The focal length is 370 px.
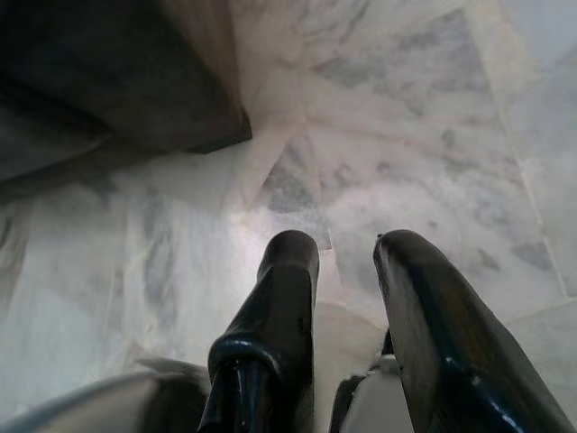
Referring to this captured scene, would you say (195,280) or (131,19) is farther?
(195,280)

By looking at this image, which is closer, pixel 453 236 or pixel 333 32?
pixel 453 236

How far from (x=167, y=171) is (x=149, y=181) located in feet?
0.17

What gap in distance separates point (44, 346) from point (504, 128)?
106.8cm

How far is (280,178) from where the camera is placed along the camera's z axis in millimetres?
696

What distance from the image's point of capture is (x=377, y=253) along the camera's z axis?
10.0 centimetres

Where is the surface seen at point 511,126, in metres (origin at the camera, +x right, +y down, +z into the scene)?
(0.353, -0.135, 0.571)

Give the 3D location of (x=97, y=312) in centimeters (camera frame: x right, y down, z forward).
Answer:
(-42.9, 22.6, 81.5)

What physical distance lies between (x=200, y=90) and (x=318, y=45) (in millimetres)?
333

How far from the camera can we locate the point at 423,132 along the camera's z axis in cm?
61.5

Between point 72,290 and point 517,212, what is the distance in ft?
3.04

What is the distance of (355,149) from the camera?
650mm

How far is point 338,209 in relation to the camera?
2.116 feet

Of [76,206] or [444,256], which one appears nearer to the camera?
[444,256]

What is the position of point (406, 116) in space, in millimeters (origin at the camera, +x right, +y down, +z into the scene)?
(204, -165, 628)

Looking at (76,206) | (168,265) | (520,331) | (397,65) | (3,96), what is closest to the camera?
(3,96)

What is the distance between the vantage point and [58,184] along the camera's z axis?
0.92 metres

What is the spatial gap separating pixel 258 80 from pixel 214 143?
0.574 ft

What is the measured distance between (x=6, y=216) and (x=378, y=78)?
3.279 ft

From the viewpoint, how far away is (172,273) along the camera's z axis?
2.476 feet

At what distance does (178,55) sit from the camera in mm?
414

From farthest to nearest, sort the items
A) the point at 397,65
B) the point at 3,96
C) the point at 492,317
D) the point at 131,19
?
1. the point at 397,65
2. the point at 3,96
3. the point at 131,19
4. the point at 492,317

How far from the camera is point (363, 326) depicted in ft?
1.97
